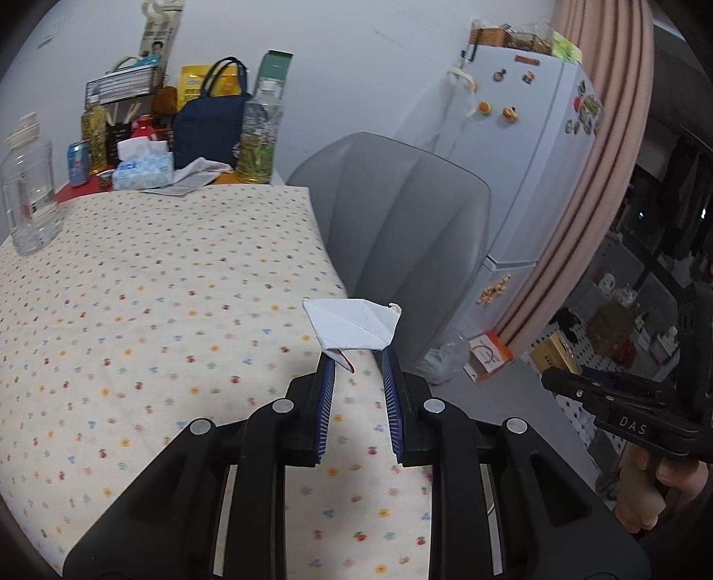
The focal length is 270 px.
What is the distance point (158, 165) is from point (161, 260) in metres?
0.28

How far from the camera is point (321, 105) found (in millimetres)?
839

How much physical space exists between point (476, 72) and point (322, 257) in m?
1.08

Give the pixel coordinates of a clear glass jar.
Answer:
[29,196]

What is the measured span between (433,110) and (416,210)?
0.75 metres

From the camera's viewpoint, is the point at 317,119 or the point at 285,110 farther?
the point at 317,119

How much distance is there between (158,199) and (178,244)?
0.585ft

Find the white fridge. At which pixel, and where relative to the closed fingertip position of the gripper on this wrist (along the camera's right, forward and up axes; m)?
[526, 147], offset (0.590, 0.595, 0.511)

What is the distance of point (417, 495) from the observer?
0.532 feet

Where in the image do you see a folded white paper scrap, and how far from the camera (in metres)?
[351,325], 0.122 metres

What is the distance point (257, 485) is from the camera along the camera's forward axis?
0.04 m

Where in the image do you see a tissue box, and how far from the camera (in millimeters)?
[142, 171], 385 millimeters

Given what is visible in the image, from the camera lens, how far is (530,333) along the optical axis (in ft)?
3.95

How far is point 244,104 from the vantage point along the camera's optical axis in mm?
490

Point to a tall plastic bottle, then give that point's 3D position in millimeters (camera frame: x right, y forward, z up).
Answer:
[263, 133], at (-191, 483, 315)

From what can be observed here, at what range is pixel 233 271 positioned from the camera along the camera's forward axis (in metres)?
0.31

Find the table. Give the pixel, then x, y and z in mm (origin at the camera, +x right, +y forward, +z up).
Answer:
(147,304), at (-220, 228, -19)

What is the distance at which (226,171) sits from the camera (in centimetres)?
55.9

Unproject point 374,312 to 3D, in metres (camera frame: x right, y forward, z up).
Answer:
(0.009, 0.130, -0.013)

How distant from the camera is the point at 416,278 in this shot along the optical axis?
0.54m

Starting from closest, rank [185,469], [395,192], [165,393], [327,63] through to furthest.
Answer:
1. [185,469]
2. [165,393]
3. [395,192]
4. [327,63]

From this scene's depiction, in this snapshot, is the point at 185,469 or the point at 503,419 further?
the point at 503,419

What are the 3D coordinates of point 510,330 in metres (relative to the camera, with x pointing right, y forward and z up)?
(0.840, 1.306, -0.241)
